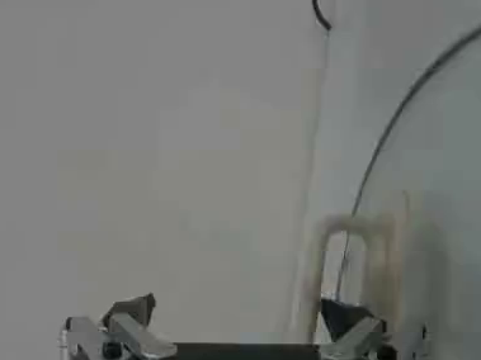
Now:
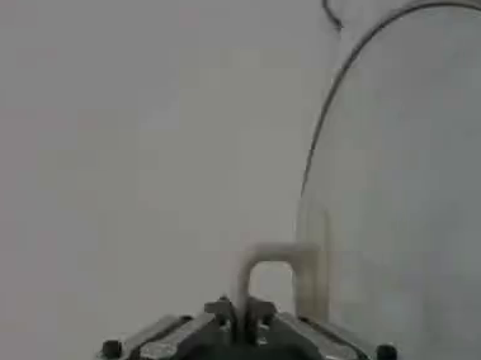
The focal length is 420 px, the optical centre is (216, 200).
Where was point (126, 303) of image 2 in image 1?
[104, 298]
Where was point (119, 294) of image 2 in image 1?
[97, 289]
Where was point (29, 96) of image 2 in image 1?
[10, 93]
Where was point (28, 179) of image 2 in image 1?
[8, 175]
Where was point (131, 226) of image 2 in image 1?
[110, 222]
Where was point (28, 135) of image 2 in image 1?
[9, 131]
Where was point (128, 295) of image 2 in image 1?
[106, 290]
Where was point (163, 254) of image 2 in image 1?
[141, 250]
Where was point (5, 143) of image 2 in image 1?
out of view
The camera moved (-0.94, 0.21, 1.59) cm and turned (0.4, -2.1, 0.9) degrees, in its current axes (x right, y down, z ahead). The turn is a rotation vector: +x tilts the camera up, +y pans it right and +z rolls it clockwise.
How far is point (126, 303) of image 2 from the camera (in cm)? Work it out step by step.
Match in image 1: (104, 298)
Lens distortion: small
Without the rotation = (104, 298) rotated by (-0.4, 2.1, -0.9) degrees = (122, 302)
Parallax in x = 122 − 126 = -4 px, too small to triangulate
Estimated depth ≈ 54.4 cm
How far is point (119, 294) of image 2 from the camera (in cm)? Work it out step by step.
Match in image 1: (97, 289)
Lens distortion: small
Without the rotation = (97, 289) rotated by (-0.4, 2.1, -0.9) degrees = (115, 293)
Parallax in x = 115 − 119 = -4 px, too small to triangulate
Estimated depth ≈ 54.4 cm
